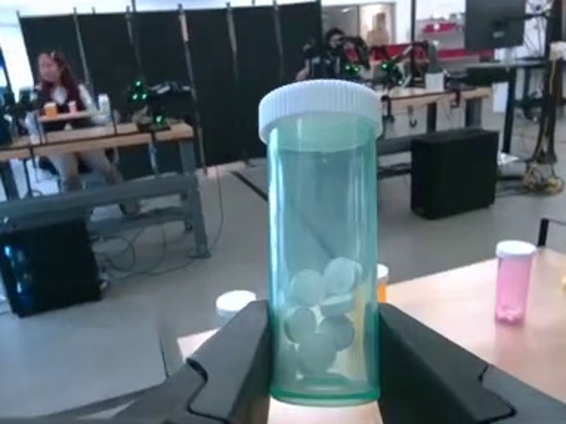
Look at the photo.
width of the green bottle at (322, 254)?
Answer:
2 centimetres
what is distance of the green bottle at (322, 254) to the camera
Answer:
10 centimetres
